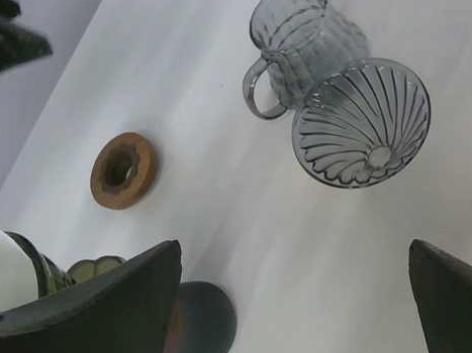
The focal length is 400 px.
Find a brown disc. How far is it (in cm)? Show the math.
Position in the image: (124, 171)
Opposite edges: (106, 207), (142, 136)
Size in pixels = √((142 - 106)² + (207 - 136)²) = 80 px
Real size ≈ 9.7 cm
Distance from the camera = focal length · real size / size in pixels = 400 · 9.7 / 80 = 48.5 cm
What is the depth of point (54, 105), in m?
0.63
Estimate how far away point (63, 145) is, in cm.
59.1
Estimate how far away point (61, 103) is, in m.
0.62
